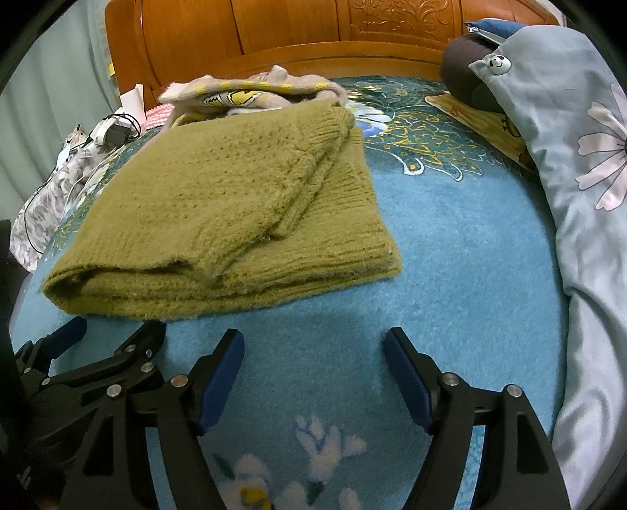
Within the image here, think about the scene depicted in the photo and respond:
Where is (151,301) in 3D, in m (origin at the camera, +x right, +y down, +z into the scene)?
(-0.100, 0.020, 0.124)

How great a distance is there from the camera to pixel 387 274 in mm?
130

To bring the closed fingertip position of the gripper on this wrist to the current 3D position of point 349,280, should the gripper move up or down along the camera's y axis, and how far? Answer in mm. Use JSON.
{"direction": "up", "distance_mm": 30}

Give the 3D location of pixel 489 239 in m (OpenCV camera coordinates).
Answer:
(0.128, -0.022, 0.140)

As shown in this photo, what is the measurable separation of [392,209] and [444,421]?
0.146m

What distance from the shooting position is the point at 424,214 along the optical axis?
0.161 m

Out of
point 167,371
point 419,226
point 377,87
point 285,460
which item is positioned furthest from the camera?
point 377,87

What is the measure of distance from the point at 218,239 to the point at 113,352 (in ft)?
0.390

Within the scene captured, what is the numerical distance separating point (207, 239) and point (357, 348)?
0.296ft

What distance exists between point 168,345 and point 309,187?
4.99 inches

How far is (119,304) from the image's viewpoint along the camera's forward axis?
124 millimetres

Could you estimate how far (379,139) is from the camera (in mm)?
240

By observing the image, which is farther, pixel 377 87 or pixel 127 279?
pixel 377 87

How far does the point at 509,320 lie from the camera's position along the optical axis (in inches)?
4.09

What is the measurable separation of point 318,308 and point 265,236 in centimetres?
4.7

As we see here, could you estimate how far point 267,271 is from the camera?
11.7cm

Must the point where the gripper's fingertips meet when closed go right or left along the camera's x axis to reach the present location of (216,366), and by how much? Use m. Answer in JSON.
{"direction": "left", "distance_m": 0.038}

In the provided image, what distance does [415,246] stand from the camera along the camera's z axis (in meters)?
0.144

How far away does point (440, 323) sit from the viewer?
11.2cm

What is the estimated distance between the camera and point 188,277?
0.385 ft

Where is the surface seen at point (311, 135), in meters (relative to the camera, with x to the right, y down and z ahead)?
(-0.001, -0.086, 0.140)

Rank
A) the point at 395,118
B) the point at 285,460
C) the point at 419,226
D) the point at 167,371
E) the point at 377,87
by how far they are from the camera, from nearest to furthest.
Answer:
the point at 285,460 → the point at 167,371 → the point at 419,226 → the point at 395,118 → the point at 377,87

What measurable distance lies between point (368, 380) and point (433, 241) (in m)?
0.098

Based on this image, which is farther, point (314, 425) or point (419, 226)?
point (419, 226)

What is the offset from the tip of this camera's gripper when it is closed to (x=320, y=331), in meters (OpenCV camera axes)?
(0.003, -0.005, -0.010)

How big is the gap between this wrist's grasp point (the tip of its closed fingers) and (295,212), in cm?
6.8

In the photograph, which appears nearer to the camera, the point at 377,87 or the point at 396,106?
the point at 396,106
